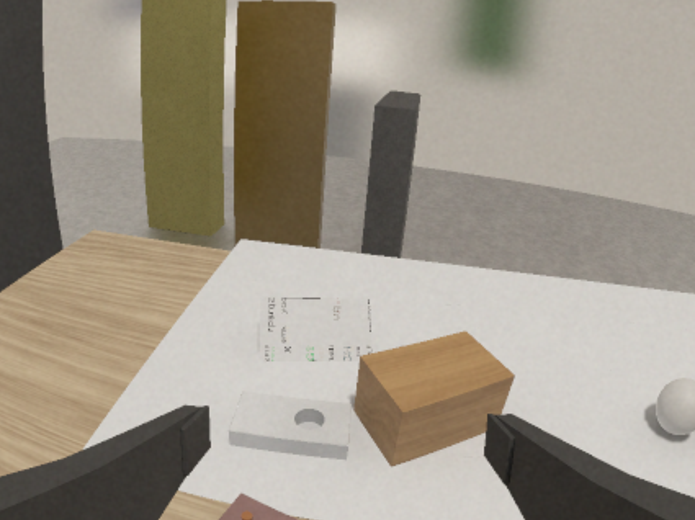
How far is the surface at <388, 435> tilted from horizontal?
90°
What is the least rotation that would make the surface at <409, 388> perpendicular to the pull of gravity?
0°
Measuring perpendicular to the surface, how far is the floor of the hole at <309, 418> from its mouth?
1.2 cm
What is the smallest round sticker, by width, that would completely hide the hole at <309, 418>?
1.8 cm
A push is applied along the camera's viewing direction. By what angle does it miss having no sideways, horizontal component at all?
64°
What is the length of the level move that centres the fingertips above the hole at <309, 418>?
11.4 cm
